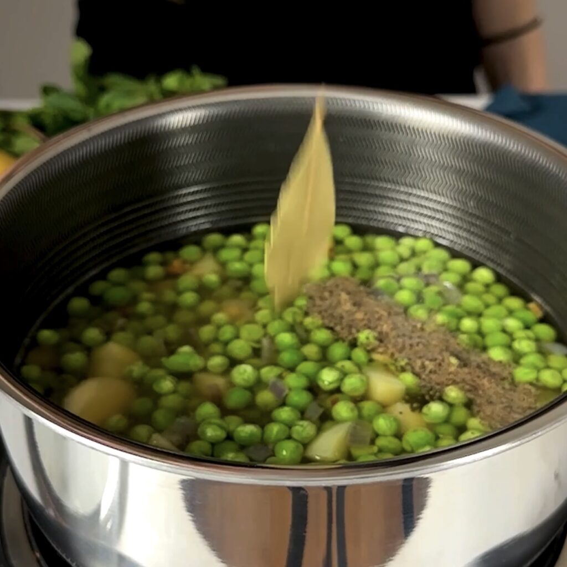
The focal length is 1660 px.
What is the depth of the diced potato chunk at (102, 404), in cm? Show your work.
Endpoints: (63, 400), (134, 400)
Real span ≈ 2.4 cm
Apparent span = 134 - 63 = 71 px
Distance from the camera = focal length * real span / apparent span = 1660 * 2.4 / 71 = 56.1 cm
